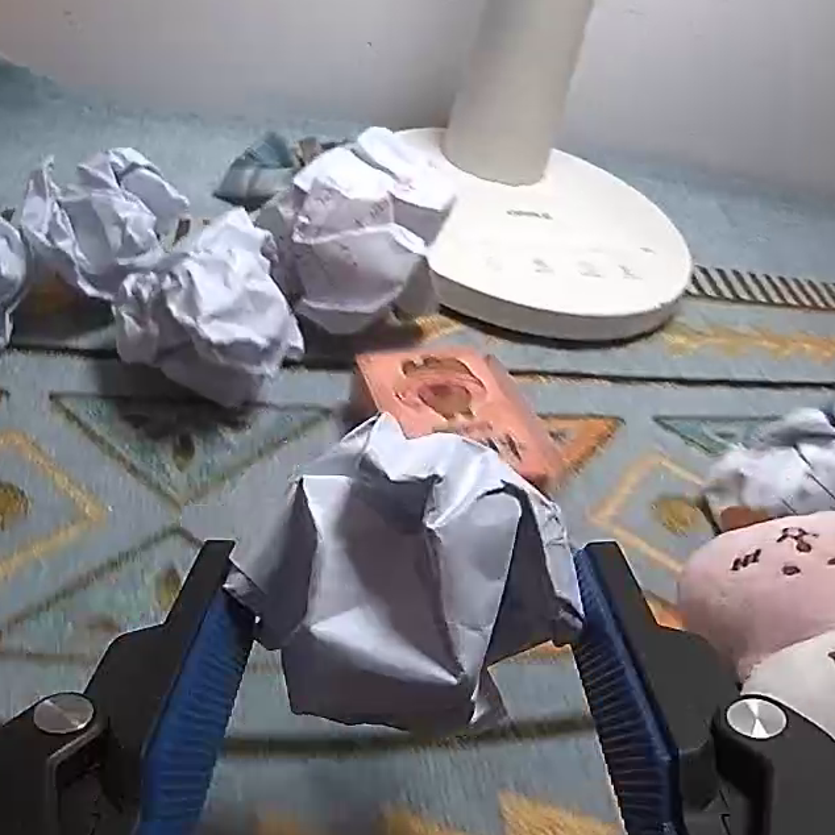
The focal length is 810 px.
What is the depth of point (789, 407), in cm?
29.6
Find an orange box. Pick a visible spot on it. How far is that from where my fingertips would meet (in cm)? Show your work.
Where the fingertips would meet: at (403, 562), depth: about 13.1 cm
Orange box: at (453, 391), depth: about 23.1 cm
Forward = object depth - fingertip depth = 23.1 - 13.1 = 10.0 cm
Right of the fingertips: about 1.4 cm
Down from the fingertips: about -2.3 cm
Distance = sqrt(forward^2 + right^2 + down^2) = sqrt(10.0^2 + 1.4^2 + (-2.3)^2) = 10.4 cm
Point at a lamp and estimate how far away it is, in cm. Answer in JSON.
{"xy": [548, 242], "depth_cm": 32.3}
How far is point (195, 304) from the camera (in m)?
0.204
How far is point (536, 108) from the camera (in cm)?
33.9
